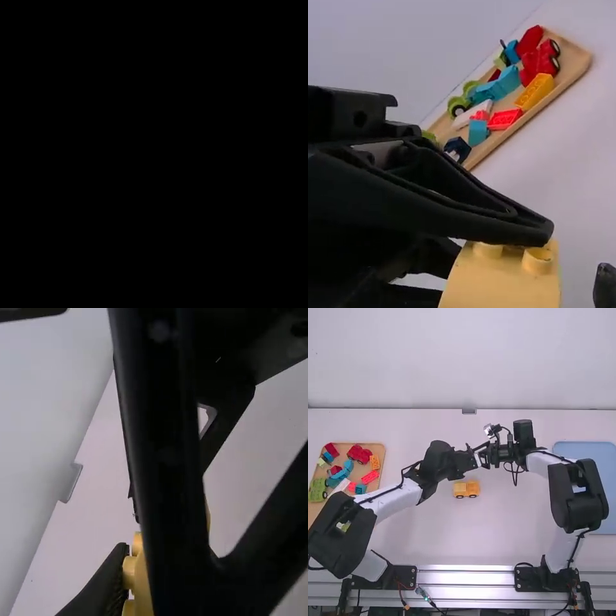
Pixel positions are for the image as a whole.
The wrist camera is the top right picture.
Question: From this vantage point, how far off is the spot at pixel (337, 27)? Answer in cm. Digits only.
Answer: 75.1

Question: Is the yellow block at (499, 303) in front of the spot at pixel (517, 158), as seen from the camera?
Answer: yes

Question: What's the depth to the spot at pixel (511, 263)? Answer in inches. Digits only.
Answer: 3.5

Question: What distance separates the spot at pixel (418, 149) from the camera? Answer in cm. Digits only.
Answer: 14.0

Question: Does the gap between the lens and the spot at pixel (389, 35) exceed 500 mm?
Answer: yes

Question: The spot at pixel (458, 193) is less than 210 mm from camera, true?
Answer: yes

